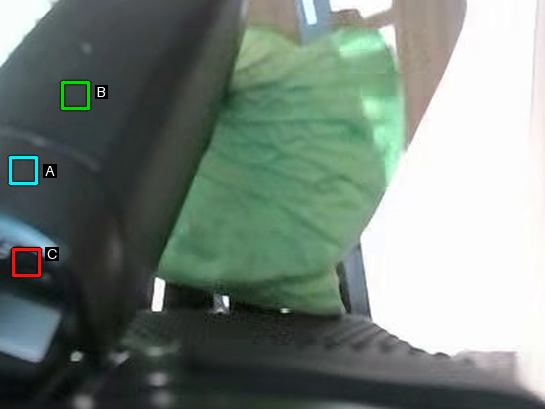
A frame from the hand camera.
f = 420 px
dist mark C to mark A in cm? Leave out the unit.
1.2
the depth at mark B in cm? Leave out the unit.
5.7
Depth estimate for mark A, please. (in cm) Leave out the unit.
5.0
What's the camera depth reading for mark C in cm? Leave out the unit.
4.8
